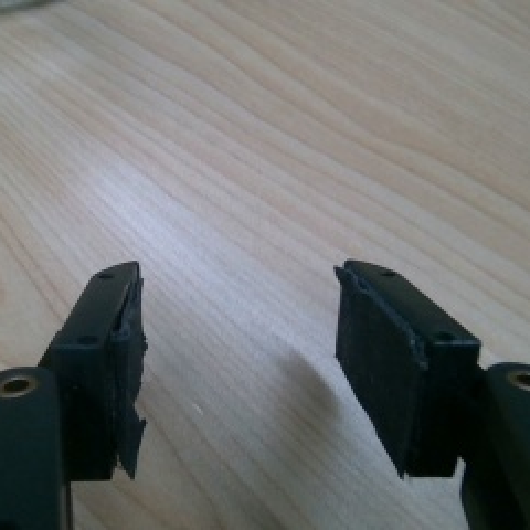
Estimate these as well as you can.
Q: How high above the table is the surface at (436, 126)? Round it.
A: About 0 inches.
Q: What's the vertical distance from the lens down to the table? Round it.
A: About 5 inches.
